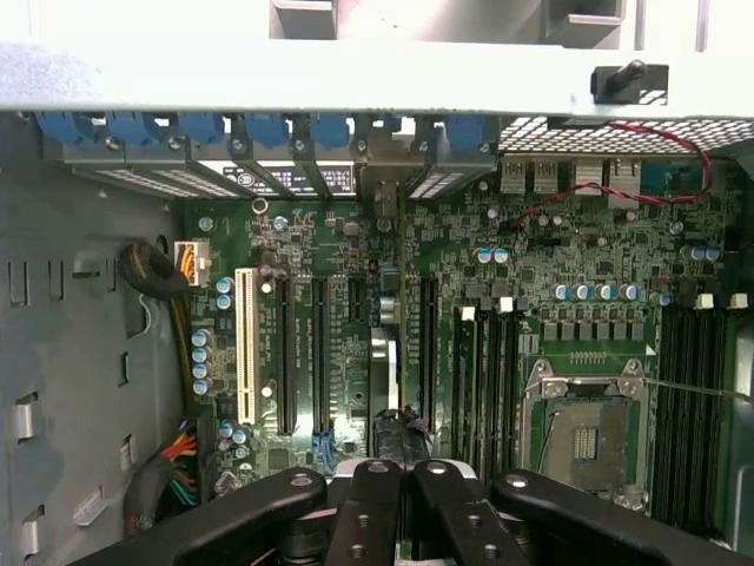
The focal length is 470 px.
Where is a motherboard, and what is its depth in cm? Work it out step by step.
Pixel: (480, 313)
Endpoints: (193, 339), (716, 336)
Apparent size = sqrt((716 - 193)^2 + (339 - 336)^2) = 523 px
Actual size ≈ 30.3 cm
Distance from the camera = focal length * actual size / apparent size = 470 * 30.3 / 523 = 27.2 cm
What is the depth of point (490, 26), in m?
0.27
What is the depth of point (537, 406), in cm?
27.3
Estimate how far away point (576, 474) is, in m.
0.28
